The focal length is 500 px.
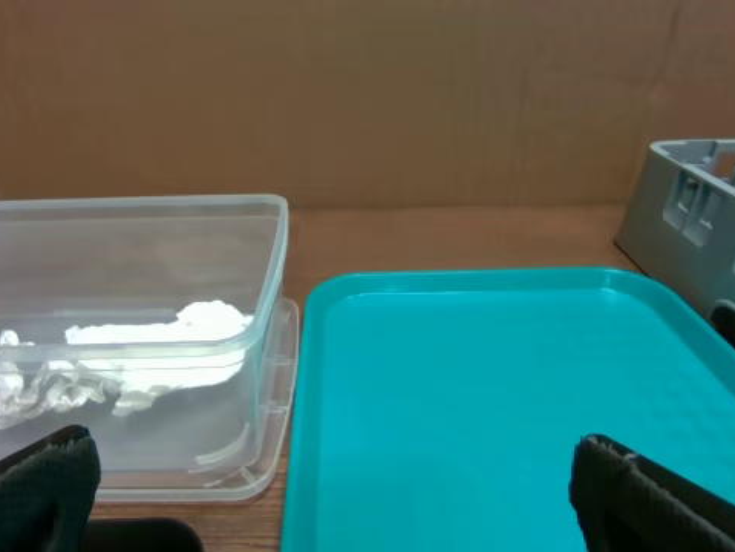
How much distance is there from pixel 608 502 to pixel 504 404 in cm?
25.0

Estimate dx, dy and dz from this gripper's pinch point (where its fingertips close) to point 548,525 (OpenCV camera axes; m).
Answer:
(0.098, 0.091, 0.160)

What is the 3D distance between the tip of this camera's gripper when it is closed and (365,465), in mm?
204

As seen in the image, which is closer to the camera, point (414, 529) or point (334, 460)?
point (414, 529)

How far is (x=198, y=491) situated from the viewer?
0.864 feet

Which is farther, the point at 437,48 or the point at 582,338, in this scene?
the point at 437,48

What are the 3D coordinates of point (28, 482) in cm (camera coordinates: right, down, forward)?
(-5.1, 3.1, 7.1)

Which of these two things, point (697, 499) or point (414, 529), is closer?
point (697, 499)

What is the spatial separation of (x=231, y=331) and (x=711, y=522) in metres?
0.310

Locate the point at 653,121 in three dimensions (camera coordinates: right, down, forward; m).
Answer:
(0.323, -0.175, 0.581)

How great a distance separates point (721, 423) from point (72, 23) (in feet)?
2.197

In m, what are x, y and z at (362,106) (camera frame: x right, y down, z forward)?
(-0.007, -0.190, 0.558)

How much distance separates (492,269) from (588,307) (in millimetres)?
84

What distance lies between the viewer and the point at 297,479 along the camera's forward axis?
26.6 cm

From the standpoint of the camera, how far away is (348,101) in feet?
1.824

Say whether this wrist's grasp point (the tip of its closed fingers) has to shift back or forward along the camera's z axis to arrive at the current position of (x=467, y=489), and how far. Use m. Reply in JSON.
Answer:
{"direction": "forward", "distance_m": 0.177}

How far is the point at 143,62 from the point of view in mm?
530

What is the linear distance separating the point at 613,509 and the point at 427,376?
0.876 ft

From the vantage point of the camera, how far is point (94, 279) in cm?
41.3

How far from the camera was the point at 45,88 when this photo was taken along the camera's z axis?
0.541 metres

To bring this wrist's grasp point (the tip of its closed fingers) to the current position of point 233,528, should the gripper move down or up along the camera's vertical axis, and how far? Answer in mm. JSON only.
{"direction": "down", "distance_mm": 96}

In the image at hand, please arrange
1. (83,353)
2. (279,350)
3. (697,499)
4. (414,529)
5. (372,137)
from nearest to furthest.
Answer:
1. (697,499)
2. (83,353)
3. (414,529)
4. (279,350)
5. (372,137)

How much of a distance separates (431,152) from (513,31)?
14.9 cm

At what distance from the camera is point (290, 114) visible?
56.1 centimetres

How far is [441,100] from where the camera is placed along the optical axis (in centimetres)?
55.8

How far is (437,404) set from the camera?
327 mm

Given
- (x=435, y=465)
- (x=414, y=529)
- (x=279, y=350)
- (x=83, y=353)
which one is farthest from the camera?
(x=279, y=350)
